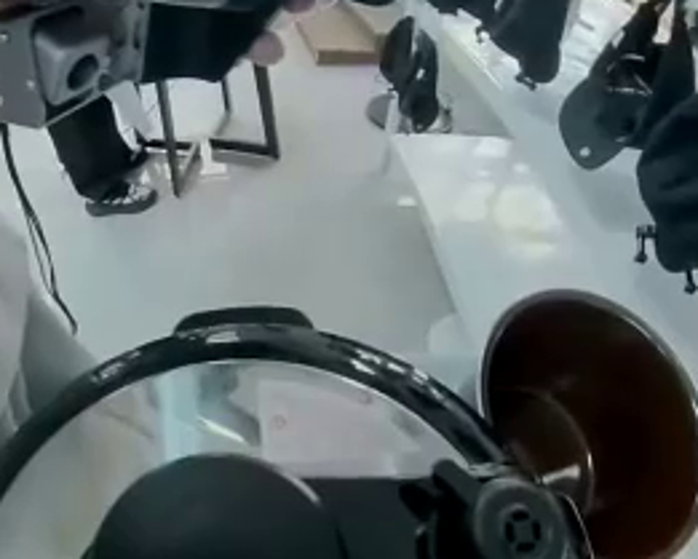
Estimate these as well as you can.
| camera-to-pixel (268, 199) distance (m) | 1.5 |
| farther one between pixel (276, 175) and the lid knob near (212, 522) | pixel (276, 175) |
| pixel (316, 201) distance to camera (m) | 1.5 |
